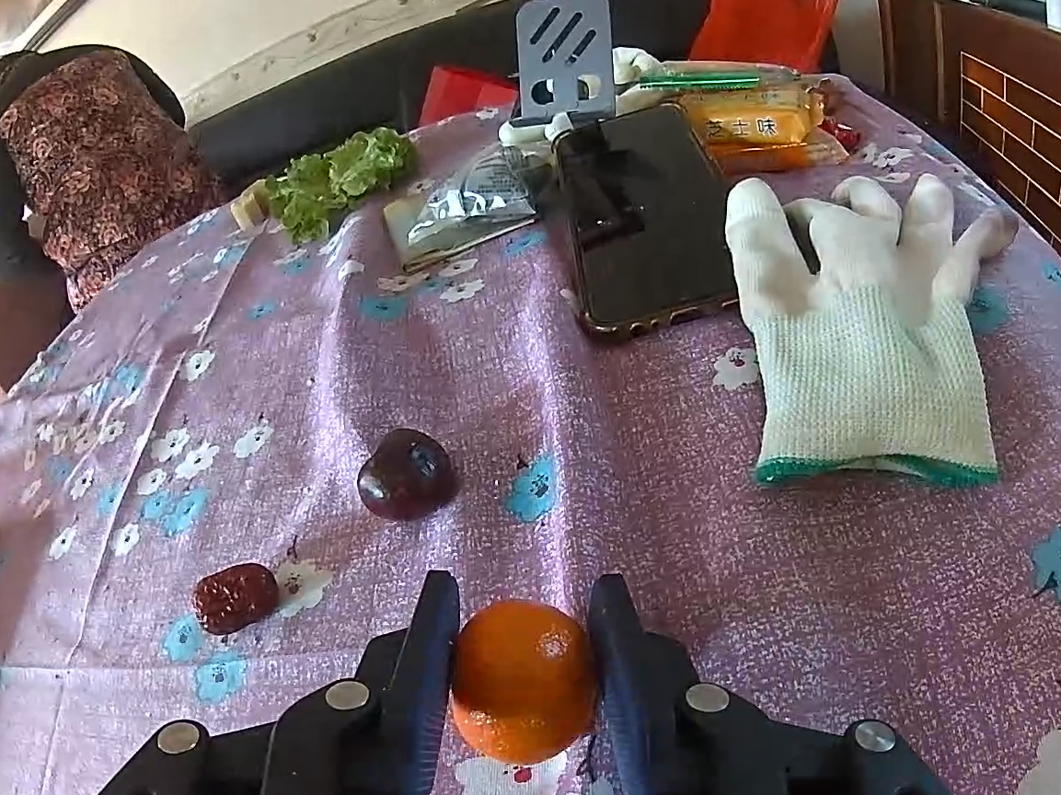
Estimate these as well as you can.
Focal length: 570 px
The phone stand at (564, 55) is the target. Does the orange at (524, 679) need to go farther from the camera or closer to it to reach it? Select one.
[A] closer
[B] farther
B
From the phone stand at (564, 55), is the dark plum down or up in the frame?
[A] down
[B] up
A
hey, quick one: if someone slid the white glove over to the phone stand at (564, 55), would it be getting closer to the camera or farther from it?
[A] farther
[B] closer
A
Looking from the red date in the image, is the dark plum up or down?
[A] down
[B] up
B
